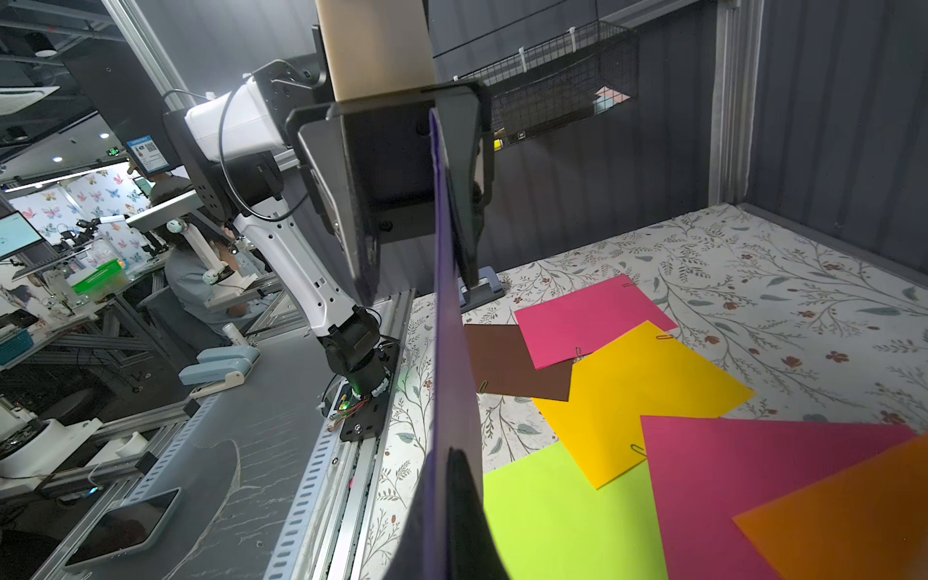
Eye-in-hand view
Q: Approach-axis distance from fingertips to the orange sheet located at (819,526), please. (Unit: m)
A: approximately 0.093 metres
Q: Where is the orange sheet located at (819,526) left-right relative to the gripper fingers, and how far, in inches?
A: right 11.7 inches
